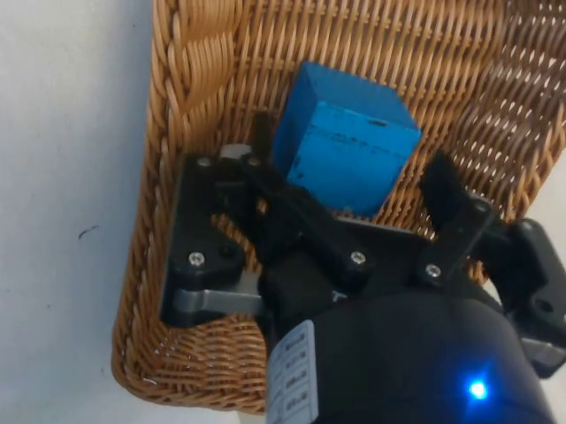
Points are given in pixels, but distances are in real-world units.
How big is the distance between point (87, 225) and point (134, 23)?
126 millimetres

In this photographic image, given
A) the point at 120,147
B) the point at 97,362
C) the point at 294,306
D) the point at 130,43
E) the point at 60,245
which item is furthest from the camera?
the point at 97,362

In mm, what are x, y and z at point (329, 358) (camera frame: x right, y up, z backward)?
(9, -28, -112)

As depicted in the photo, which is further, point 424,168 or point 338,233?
point 424,168

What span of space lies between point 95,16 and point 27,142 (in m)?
0.080

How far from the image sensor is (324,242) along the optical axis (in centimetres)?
14.6

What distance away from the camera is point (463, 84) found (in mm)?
281

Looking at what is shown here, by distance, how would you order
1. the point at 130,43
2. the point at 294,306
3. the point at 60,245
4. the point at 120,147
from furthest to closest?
the point at 60,245 > the point at 120,147 > the point at 130,43 > the point at 294,306

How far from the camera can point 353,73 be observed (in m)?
0.269

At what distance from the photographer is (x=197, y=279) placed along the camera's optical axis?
13.9 cm

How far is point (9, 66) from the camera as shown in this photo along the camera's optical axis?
26.8cm

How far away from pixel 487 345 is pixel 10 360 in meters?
0.365

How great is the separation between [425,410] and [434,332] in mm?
20

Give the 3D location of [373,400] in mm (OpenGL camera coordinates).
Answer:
(16, -33, -100)

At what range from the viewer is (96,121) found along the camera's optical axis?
11.34 inches

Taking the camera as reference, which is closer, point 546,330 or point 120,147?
point 546,330

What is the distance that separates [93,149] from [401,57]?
171mm

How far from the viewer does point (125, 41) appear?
10.47 inches

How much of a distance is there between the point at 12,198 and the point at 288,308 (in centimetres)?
23.9

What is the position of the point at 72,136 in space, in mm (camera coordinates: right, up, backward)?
(-114, 46, -291)

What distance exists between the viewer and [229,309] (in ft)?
0.481

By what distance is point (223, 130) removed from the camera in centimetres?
28.1

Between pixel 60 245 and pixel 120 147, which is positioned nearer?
pixel 120 147
